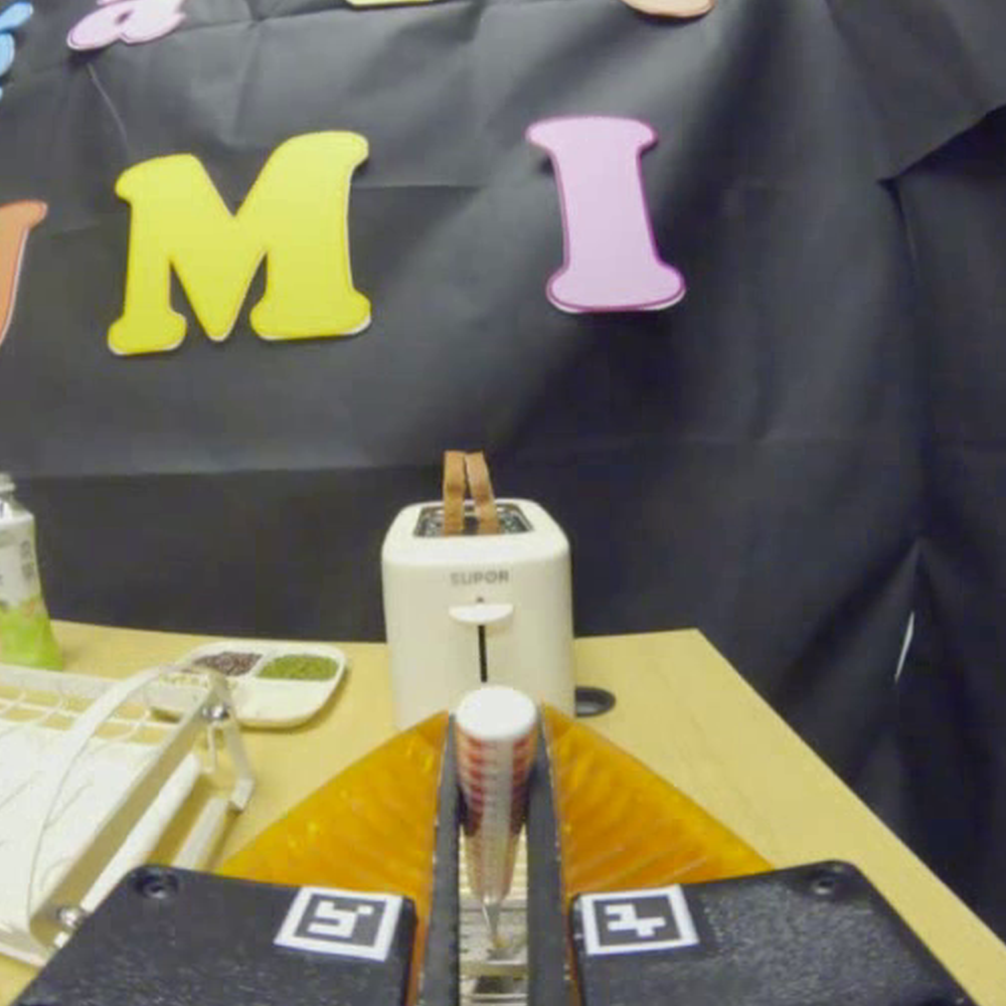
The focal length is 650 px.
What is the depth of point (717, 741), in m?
0.384
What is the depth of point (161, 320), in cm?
71.3
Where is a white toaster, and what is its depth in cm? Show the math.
Location: (475, 586)
Opposite edges: (384, 617), (570, 601)
Span in the image = √((570 - 384)² + (617 - 601)²) = 187 px
Real span ≈ 11.6 cm
Distance = focal length × real span / span in the image = 650 × 11.6 / 187 = 40.3 cm
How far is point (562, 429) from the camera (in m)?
0.746
